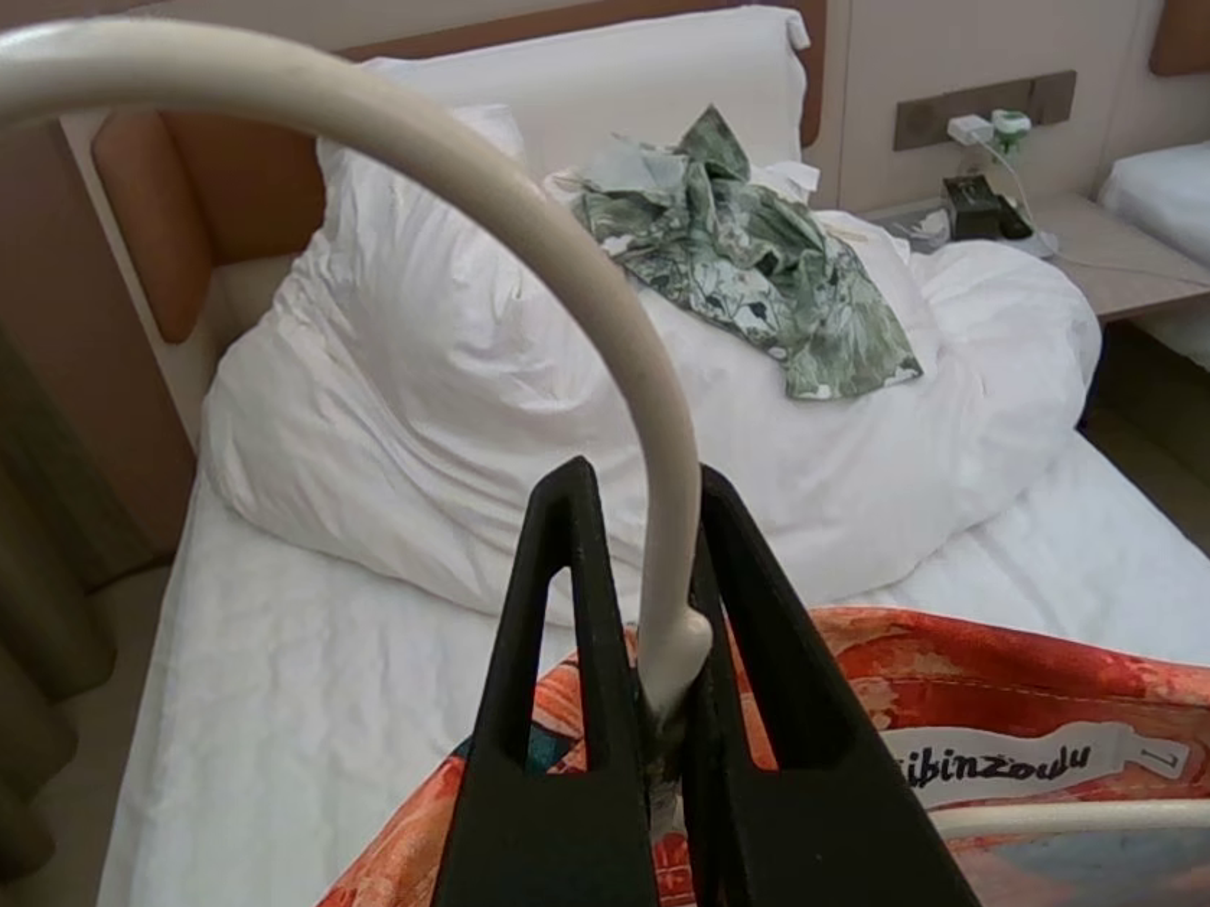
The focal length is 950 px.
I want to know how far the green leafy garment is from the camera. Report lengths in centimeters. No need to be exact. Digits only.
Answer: 96
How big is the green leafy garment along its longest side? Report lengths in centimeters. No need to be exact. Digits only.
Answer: 39
